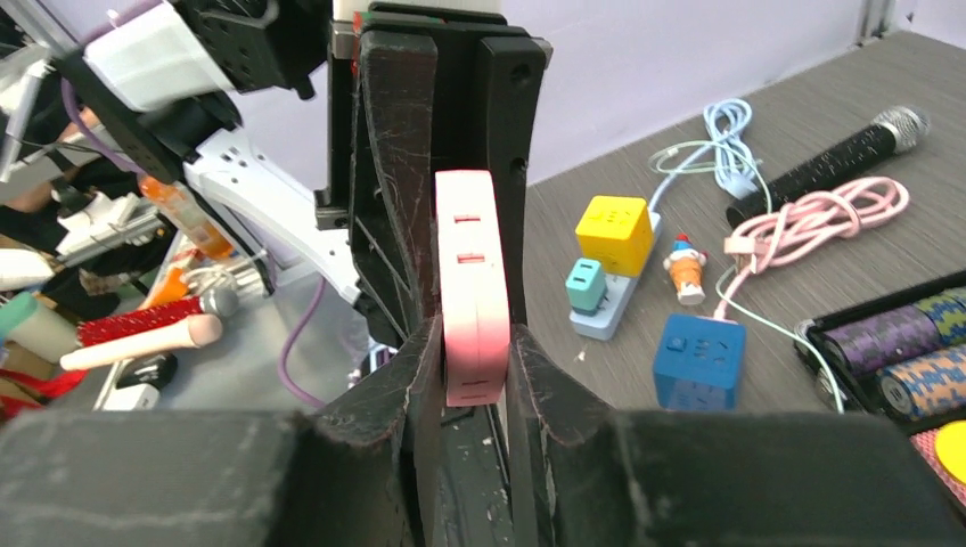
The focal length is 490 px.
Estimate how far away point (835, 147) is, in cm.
54.1
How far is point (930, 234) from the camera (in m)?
0.471
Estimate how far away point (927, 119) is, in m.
0.568
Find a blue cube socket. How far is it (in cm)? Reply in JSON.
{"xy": [698, 358], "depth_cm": 37.4}
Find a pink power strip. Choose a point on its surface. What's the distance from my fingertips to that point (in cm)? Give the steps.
Where the fingertips would meet: pixel (475, 331), depth ≈ 14.9 cm
Pink power strip: pixel (471, 250), depth ≈ 13.0 cm
Forward = object depth - fingertip depth = 13.0 - 14.9 = -1.9 cm
Right of the fingertips ≈ -0.1 cm
Down from the fingertips ≈ -2.3 cm
Total distance = √(forward² + right² + down²) = √((-1.9)² + (-0.1)² + (-2.3)²) = 3.0 cm
